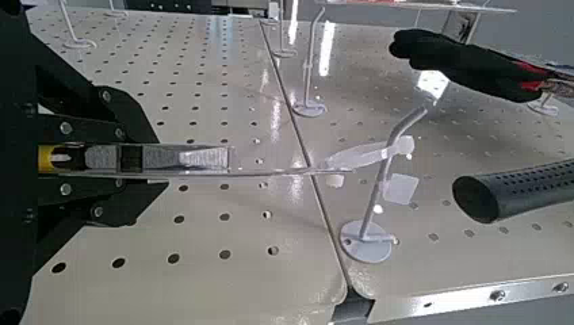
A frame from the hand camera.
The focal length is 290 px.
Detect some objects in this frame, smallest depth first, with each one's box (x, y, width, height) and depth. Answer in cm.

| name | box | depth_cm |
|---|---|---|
| black perforated tube | [452, 160, 122, 63] | 12.4 |
| white plastic piece | [380, 173, 40, 33] | 14.7 |
| white metal stand | [340, 107, 88, 157] | 18.7 |
| white plastic piece | [340, 221, 57, 43] | 18.8 |
| black glove | [389, 30, 163, 73] | 27.3 |
| white metal stand | [294, 7, 32, 111] | 31.9 |
| white metal stand | [527, 93, 32, 23] | 38.6 |
| white metal stand | [60, 0, 37, 49] | 39.8 |
| white metal stand | [272, 0, 26, 58] | 44.7 |

